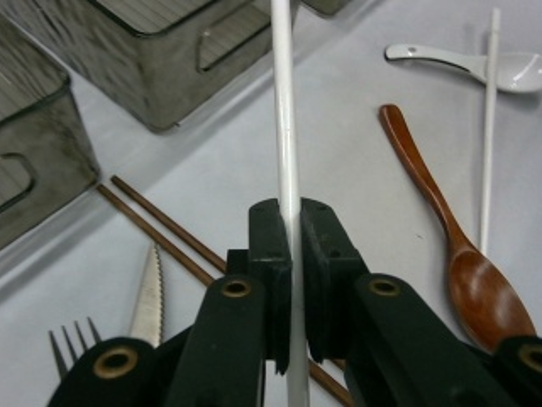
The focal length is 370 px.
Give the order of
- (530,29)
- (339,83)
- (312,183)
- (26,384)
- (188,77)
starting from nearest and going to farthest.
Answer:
(26,384) → (188,77) → (312,183) → (339,83) → (530,29)

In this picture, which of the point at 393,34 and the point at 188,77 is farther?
the point at 393,34

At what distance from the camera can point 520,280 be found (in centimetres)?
23.6

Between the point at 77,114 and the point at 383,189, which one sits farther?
the point at 383,189

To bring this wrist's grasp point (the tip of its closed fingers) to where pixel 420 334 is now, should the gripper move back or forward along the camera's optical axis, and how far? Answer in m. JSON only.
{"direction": "back", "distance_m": 0.056}

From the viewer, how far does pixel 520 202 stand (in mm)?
265

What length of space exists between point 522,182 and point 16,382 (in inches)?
13.17

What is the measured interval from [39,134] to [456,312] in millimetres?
236

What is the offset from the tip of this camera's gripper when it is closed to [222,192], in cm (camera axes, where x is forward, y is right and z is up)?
(11.2, -3.5, 1.4)

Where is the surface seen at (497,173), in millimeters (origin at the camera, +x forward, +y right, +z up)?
(273, 165, 22)

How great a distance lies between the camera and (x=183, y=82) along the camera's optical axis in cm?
21.4

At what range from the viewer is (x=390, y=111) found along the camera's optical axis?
0.271 meters

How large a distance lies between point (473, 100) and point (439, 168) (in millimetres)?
84

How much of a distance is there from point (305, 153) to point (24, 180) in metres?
0.163

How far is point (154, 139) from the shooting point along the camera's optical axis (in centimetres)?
23.4

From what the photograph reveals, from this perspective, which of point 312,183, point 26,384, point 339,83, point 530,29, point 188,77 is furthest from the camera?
point 530,29

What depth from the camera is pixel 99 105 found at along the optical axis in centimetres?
23.8

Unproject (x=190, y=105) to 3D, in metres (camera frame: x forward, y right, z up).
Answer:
(0.238, -0.053, 0.064)

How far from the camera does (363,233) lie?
0.231m

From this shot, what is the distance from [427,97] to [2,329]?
31.8cm

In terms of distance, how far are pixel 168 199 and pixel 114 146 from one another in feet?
0.165

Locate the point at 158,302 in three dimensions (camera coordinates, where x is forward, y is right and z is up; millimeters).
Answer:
(182, -57, -50)

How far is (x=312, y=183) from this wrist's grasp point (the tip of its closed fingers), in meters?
0.130

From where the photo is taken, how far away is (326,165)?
0.249 meters

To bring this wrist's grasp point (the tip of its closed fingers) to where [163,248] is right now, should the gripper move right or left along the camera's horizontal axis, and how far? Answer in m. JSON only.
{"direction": "left", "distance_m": 0.065}

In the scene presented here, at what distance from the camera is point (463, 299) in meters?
0.206
